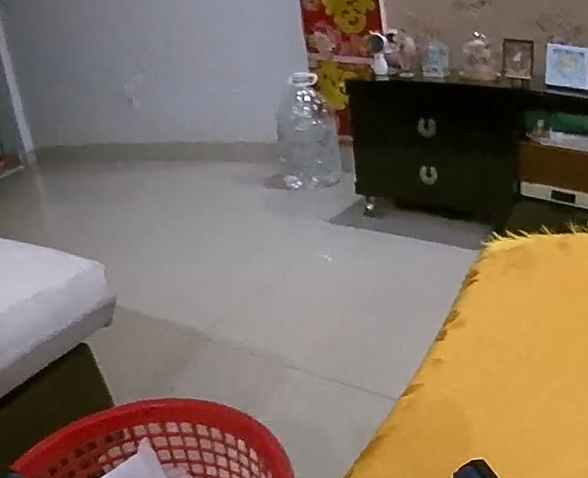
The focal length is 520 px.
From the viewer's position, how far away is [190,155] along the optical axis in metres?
2.618

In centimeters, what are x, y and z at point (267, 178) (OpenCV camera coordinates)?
(-10.7, -25.2, 215.9)

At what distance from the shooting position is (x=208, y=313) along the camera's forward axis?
1.246 metres

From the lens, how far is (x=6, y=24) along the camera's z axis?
3063 mm

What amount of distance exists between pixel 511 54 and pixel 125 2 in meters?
1.972

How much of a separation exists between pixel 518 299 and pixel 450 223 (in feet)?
3.733

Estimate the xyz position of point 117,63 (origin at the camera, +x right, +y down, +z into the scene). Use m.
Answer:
(-0.937, -1.000, 2.664)

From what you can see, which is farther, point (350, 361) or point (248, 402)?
point (350, 361)

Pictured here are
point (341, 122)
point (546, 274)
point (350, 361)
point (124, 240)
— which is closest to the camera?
point (546, 274)

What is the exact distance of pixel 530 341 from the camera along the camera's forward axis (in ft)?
1.273

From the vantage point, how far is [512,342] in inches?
15.29

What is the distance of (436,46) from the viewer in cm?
143.0

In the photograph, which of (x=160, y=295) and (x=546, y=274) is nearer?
(x=546, y=274)

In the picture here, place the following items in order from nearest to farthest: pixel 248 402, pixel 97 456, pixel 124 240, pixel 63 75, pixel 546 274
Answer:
pixel 97 456 < pixel 546 274 < pixel 248 402 < pixel 124 240 < pixel 63 75

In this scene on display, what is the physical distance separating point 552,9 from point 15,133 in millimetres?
3538

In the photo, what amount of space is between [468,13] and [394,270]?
975 mm

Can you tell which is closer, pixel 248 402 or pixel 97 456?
pixel 97 456

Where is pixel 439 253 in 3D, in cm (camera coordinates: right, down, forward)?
(39.4, 3.2, 138.5)

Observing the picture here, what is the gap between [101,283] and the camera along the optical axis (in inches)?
22.89

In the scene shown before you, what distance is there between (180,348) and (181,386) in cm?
13.7

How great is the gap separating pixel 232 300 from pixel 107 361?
347mm

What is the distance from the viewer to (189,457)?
0.357 meters

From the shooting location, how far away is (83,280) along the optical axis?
1.842 ft
